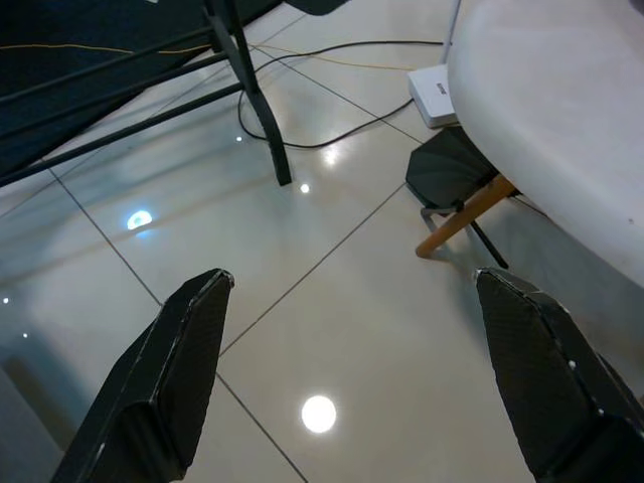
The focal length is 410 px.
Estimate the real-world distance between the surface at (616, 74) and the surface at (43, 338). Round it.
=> 37 inches
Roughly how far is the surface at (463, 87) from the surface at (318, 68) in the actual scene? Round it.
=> 27 inches
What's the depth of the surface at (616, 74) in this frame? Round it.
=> 14 inches
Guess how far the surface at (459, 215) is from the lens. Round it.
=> 25 inches
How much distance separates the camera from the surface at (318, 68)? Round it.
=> 41 inches
